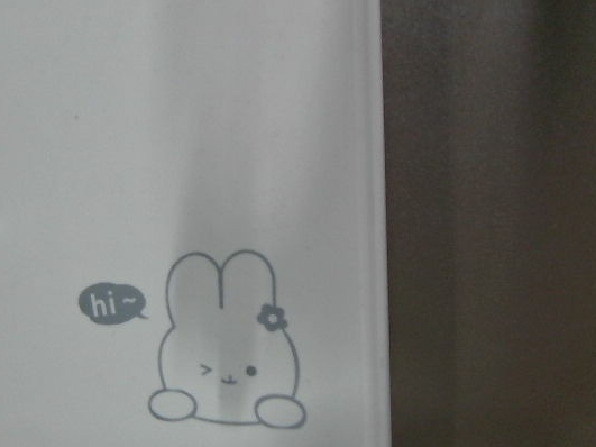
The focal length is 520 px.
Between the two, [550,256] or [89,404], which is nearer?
[550,256]

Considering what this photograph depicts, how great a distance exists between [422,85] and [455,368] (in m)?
0.092

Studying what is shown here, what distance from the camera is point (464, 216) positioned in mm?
168

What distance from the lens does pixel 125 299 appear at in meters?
0.194

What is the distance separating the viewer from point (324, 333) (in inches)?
6.98

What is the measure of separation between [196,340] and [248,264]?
3.5 cm

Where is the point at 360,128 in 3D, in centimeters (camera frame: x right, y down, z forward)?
(2.1, -3.2, 17.4)

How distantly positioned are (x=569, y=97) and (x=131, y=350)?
17.2 cm

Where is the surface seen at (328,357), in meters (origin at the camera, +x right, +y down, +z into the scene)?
(0.010, 0.046, 0.177)

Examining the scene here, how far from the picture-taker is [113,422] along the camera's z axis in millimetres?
195

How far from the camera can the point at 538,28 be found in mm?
163

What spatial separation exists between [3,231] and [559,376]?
0.687 feet

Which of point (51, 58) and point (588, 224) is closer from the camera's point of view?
point (588, 224)

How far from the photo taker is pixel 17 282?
0.205m

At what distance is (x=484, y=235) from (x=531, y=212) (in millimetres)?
15

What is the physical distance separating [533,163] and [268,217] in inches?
3.40

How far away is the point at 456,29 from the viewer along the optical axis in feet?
0.551

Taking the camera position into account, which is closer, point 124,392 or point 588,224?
point 588,224

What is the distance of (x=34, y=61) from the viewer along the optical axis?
20.3cm

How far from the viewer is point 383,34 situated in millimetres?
173

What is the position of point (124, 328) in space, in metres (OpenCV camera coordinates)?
(-0.066, 0.040, 0.194)
